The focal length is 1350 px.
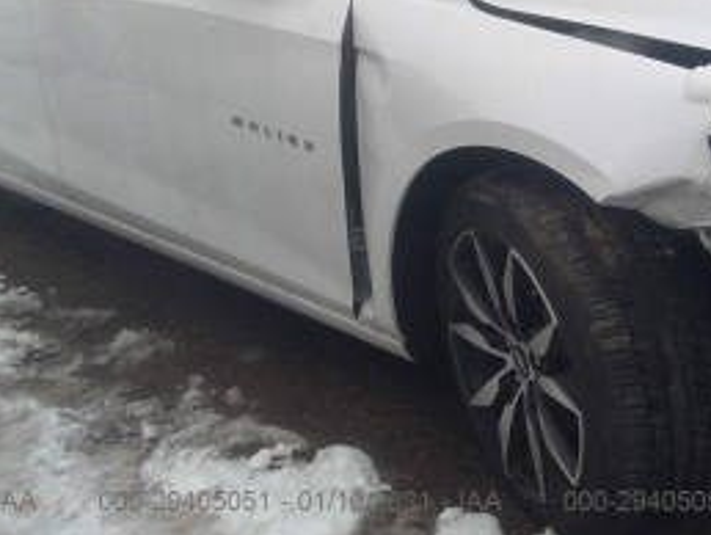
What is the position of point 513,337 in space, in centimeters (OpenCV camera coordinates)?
(31, 14, 266)

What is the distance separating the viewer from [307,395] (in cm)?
347

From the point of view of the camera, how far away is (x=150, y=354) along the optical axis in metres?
3.78

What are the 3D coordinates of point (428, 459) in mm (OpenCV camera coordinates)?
(170, 434, 3122)

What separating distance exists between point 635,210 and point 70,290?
234 cm

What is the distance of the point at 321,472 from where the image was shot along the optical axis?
3.06 m

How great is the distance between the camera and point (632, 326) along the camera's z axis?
7.83ft

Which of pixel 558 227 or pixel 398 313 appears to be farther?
pixel 398 313

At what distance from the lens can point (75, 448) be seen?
3341 millimetres

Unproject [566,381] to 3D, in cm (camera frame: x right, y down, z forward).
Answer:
(40, 22, 255)

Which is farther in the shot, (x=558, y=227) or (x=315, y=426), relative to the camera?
(x=315, y=426)

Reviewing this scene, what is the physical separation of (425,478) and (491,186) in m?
0.79

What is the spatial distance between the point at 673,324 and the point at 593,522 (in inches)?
17.4

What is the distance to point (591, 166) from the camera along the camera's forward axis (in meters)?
2.31

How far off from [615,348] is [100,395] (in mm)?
1640

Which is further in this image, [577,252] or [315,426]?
[315,426]

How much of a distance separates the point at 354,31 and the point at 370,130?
21 cm

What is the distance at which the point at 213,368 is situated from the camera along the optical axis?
366cm

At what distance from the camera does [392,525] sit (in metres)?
2.88

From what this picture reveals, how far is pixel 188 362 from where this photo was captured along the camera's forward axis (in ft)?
12.2

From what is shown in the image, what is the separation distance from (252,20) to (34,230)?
2.04 m
